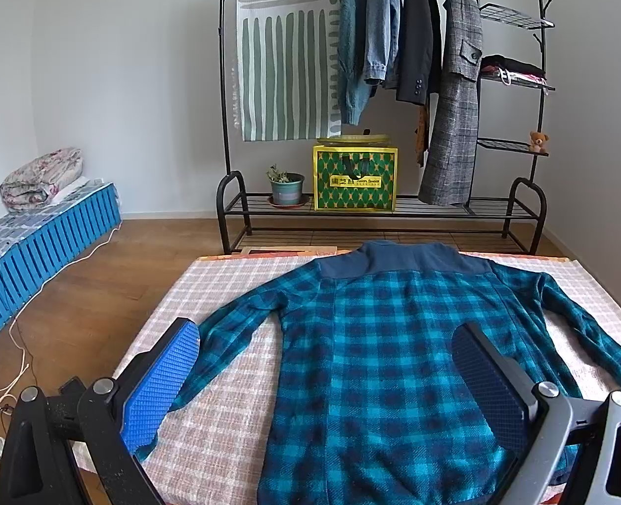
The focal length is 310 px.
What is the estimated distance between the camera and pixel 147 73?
1320mm

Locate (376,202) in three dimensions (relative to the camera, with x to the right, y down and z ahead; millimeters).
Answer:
(263, -200, 1192)

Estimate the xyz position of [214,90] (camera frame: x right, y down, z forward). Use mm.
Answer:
(-504, -826, 1354)

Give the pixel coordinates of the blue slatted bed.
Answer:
(20, 265)

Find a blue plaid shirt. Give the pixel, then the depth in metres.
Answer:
(386, 359), 0.474 metres

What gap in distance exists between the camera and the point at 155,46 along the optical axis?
1239mm

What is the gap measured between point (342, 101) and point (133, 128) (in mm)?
1332

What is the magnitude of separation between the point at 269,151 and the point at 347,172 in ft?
1.755

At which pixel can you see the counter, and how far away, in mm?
[223, 408], 411 mm

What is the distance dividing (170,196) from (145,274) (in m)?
0.579

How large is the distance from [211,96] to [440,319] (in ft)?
4.820

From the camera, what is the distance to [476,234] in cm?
151.4

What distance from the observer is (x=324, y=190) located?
1.191 meters

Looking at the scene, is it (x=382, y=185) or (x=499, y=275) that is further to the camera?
(x=382, y=185)

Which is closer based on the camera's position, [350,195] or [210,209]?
[350,195]

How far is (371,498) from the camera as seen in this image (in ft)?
0.888

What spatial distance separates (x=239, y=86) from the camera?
1056 millimetres

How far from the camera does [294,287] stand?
660 mm

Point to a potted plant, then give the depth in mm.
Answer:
[287,186], 1238 mm

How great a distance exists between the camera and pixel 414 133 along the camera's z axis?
137.2cm

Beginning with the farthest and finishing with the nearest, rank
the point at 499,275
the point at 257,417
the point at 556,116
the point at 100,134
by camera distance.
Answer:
the point at 100,134, the point at 556,116, the point at 499,275, the point at 257,417
